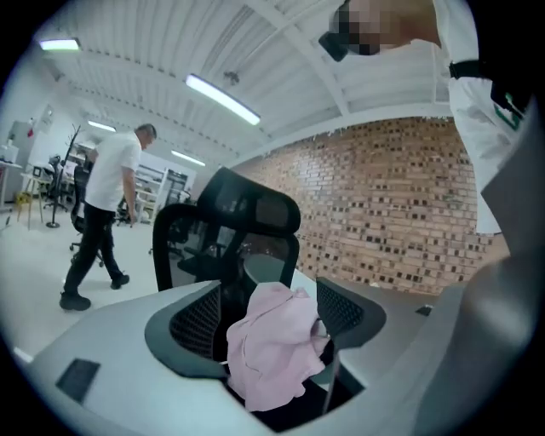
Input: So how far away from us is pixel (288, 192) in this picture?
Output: Its depth is about 6.0 feet.
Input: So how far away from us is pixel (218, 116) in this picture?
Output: Its depth is about 7.2 feet.
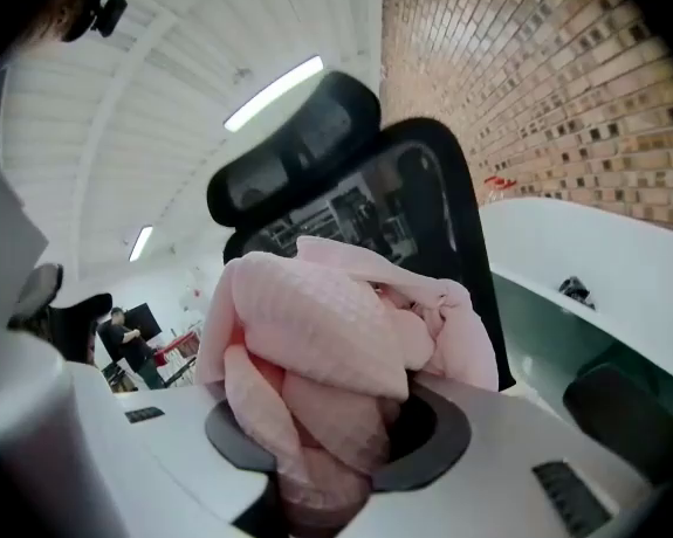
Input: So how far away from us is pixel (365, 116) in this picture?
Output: Its depth is about 0.7 feet.
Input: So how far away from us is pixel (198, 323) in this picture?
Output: Its depth is about 10.3 feet.
